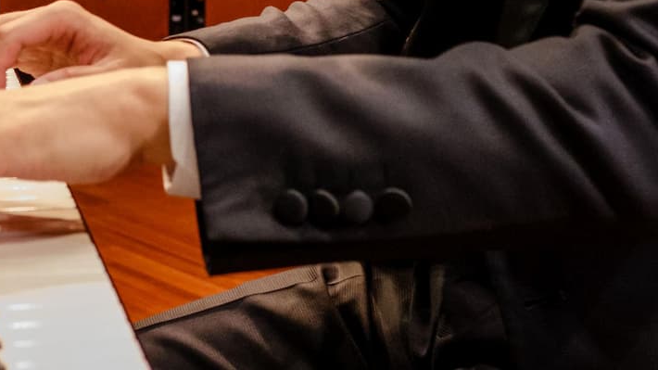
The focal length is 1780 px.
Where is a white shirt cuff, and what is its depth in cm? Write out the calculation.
Position in the image: (180, 133)
Opposite edges: (177, 60), (183, 196)
Apparent span = sqrt((183 - 177)^2 + (196 - 60)^2) = 136 px
True span ≈ 6.2 cm
Depth = focal length * true span / apparent span = 1780 * 6.2 / 136 = 81.1 cm
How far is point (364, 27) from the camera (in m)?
1.222
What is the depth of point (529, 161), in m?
0.819
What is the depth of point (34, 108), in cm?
80.9
